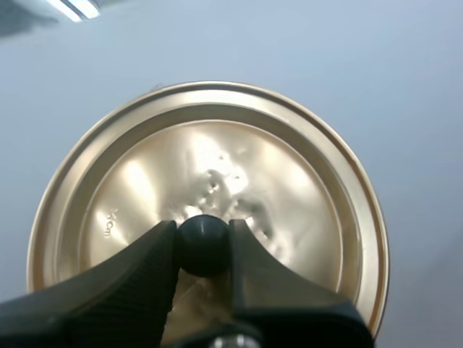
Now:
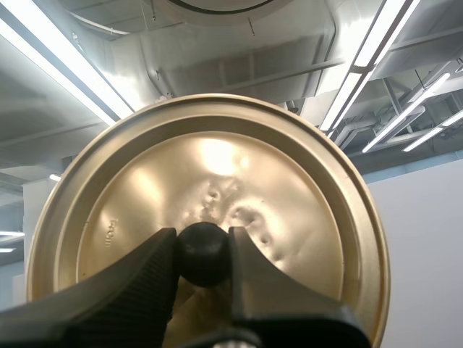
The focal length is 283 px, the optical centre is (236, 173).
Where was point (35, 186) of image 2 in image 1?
out of view
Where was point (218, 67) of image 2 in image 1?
out of view
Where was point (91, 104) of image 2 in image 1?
out of view
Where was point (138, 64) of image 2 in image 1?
out of view
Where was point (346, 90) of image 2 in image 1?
out of view
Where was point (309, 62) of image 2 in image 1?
out of view
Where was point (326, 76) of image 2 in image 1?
out of view
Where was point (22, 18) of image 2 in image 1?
out of view
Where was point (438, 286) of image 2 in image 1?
[413, 102]
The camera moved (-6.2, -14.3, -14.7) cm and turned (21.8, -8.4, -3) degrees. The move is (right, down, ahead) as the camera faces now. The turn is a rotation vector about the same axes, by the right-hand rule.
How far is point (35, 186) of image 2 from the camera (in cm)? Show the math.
Same point in image 1: out of view, so can't triangulate
Depth by eye ≈ 389.7 cm
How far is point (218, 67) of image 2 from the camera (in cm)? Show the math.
Same point in image 1: out of view, so can't triangulate
Depth by eye ≈ 235.1 cm
